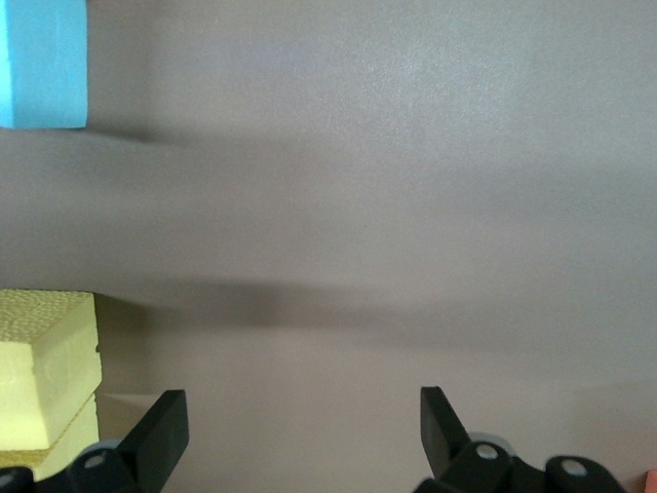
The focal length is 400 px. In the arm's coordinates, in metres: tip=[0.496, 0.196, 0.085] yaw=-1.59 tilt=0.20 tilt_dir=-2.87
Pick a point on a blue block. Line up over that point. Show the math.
Blue block: pixel (42, 31)
Spot straight below the gripper: (303, 300)
Gap right in the image ~ -0.104 m
Gap up in the image ~ 0.143 m
Image right, in the arm's axes = (cos(yaw), sin(yaw)) = (cos(-1.59), sin(-1.59)) = (-0.019, -1.000)
Image up, in the arm's axes = (-sin(yaw), cos(yaw)) = (1.000, -0.019)
Move = gap right * image right + gap up * image up = -0.104 * (-0.019, -1.000) + 0.143 * (1.000, -0.019) = (0.145, 0.101) m
Goal = tip + move = (0.496, 0.196) + (0.145, 0.101) = (0.641, 0.297) m
Distance to move = sqrt(0.145**2 + 0.101**2) = 0.177 m
Lined up already (within 0.02 m)? 0.177 >= 0.02, so no
